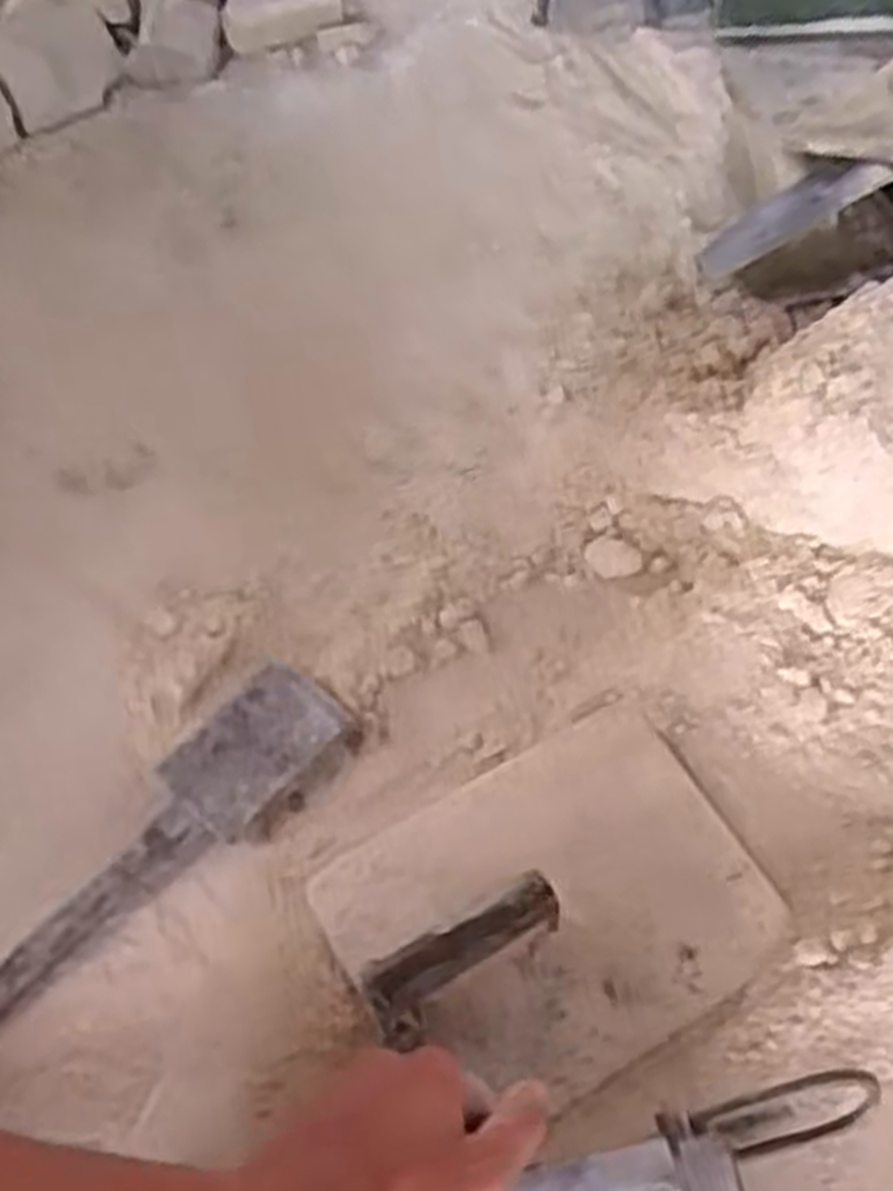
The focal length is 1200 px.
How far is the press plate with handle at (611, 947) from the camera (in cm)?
60.0
